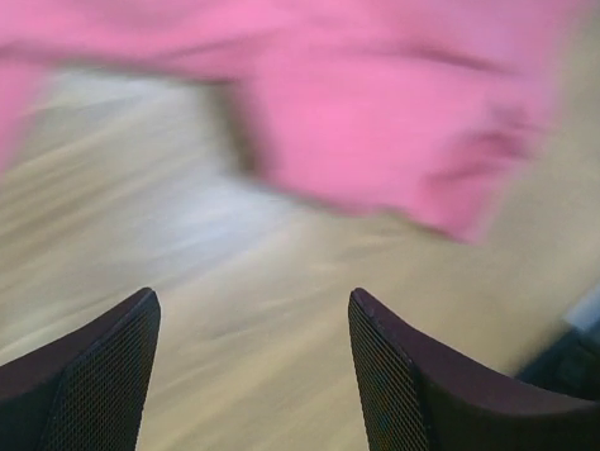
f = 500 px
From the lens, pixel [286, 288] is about 29.5 cm away.
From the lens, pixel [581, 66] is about 42.5 cm away.
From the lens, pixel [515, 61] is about 37.9 cm away.
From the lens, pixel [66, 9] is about 20.9 cm away.
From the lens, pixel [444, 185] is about 35.6 cm away.
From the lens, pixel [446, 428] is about 6.7 cm away.
